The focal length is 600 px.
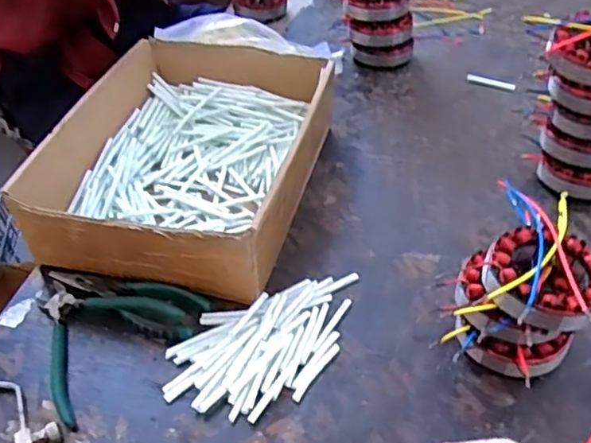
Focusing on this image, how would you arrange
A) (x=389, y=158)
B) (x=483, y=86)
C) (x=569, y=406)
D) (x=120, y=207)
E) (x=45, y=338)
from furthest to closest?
(x=483, y=86)
(x=389, y=158)
(x=120, y=207)
(x=45, y=338)
(x=569, y=406)

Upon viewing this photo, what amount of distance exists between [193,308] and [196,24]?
40.0 cm

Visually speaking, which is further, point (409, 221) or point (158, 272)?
point (409, 221)

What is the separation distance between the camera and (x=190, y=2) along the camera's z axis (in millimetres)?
1242

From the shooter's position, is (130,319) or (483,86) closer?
(130,319)

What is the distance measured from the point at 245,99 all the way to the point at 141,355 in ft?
1.153

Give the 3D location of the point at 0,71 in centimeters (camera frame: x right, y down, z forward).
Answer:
(-52.2, -26.0, 106.7)

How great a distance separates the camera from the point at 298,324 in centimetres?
51.5

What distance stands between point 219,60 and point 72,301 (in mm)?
361

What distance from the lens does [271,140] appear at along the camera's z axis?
0.695 meters

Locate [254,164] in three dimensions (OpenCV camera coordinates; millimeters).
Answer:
(-47, -62, 677)

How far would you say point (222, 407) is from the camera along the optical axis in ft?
1.518

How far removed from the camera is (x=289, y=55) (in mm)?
727

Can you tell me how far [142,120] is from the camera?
707 mm

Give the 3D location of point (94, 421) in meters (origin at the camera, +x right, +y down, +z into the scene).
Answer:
(-0.160, 0.159, 0.459)

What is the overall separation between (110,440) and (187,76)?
0.467m

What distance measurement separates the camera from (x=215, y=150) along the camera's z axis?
2.295 ft

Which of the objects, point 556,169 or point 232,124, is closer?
point 556,169

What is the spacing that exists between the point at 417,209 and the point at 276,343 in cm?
23.7

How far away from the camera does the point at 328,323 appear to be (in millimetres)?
522

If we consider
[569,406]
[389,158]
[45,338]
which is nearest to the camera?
[569,406]

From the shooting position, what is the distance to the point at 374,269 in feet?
1.879

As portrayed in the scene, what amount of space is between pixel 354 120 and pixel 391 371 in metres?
0.371
